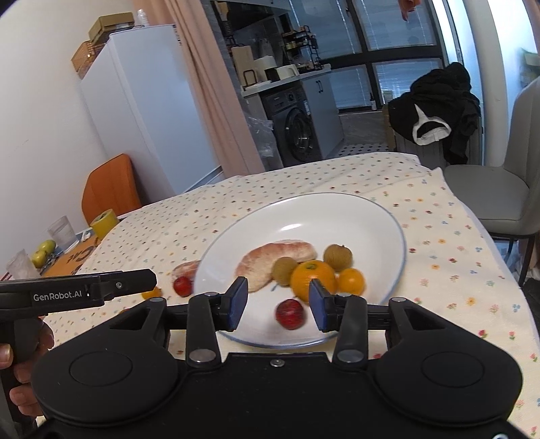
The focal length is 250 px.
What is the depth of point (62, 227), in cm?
57.5
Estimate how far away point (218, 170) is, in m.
1.288
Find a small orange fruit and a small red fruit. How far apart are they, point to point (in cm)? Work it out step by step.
Small orange fruit: pixel (352, 281), depth ≈ 19.8 cm
Small red fruit: pixel (289, 314), depth ≈ 19.3 cm
Offset in the image plane ≈ 5.8 cm
Depth offset = 19.8 - 19.3 = 0.5 cm
Distance = √(offset in the image plane² + depth offset²) = √(5.8² + 0.5²) = 5.8 cm
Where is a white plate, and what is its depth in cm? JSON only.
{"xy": [378, 216], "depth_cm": 24.4}
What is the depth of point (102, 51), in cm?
73.6
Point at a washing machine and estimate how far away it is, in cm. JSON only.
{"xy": [297, 135], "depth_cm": 184.8}
